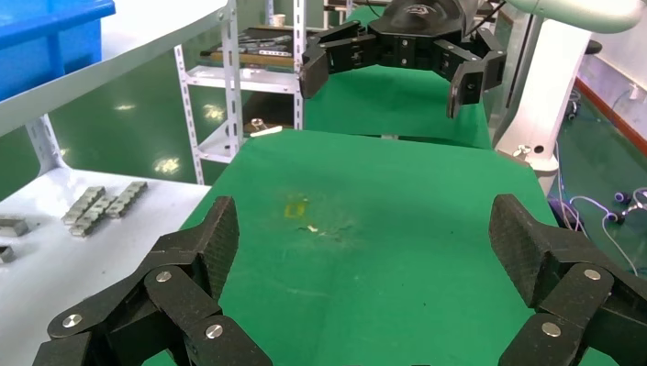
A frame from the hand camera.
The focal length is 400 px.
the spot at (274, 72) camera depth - 1.72 m
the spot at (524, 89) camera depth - 1.95 m
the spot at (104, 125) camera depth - 3.00 m
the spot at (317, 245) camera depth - 0.61 m
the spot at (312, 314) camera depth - 0.50 m
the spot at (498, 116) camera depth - 2.15 m
